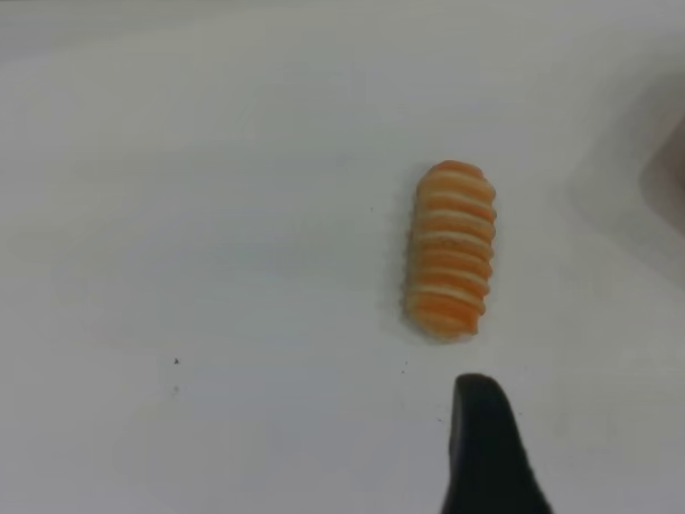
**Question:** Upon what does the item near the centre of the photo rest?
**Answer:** The ridged orange item rests on a white surface.

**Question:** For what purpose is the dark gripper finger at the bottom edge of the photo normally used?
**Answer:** Grasping and holding objects

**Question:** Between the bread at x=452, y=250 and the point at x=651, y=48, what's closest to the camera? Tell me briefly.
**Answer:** The bread at x=452, y=250 is nearer.

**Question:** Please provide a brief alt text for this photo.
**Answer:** Ridged orange item on a white surface

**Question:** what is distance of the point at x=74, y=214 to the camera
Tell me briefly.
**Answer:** Maybe 55.1 cm.

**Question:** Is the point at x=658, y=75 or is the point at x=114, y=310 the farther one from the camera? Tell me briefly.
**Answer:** The point at x=658, y=75, it's more distant.

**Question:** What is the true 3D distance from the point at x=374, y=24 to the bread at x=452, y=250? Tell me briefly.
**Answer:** Somewhere around 26.5 cm.

